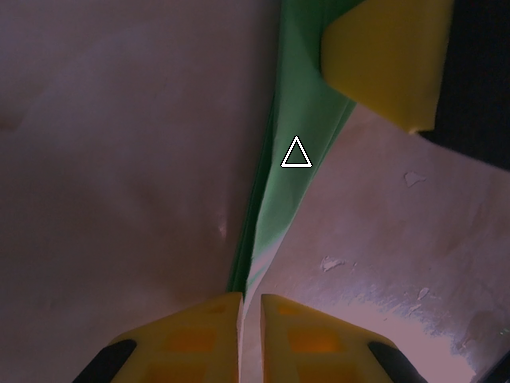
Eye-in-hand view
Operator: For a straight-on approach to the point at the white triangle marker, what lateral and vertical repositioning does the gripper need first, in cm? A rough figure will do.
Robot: right by 1; up by 4
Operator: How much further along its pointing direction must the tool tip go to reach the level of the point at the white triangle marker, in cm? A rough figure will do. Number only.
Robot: 2
